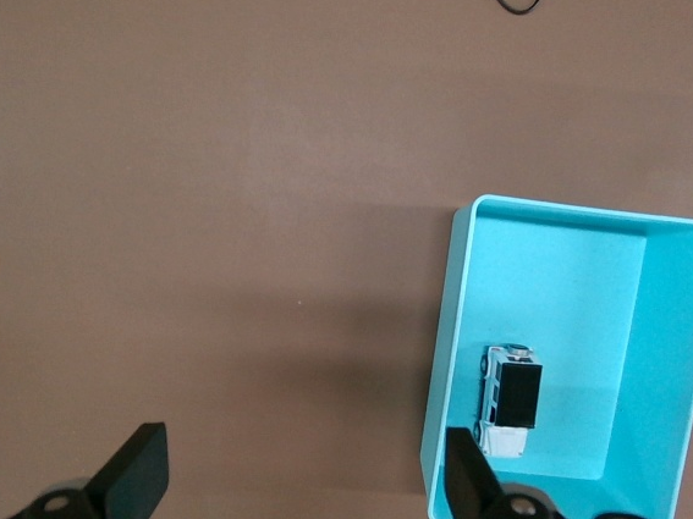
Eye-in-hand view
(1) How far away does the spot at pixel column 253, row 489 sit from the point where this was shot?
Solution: Roughly 21.7 inches
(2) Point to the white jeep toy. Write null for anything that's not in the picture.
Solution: column 509, row 402
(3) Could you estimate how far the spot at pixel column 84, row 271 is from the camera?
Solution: Roughly 20.6 inches
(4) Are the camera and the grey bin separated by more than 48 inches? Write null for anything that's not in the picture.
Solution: null
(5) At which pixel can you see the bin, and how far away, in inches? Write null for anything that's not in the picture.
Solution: column 450, row 338, 18.0 inches
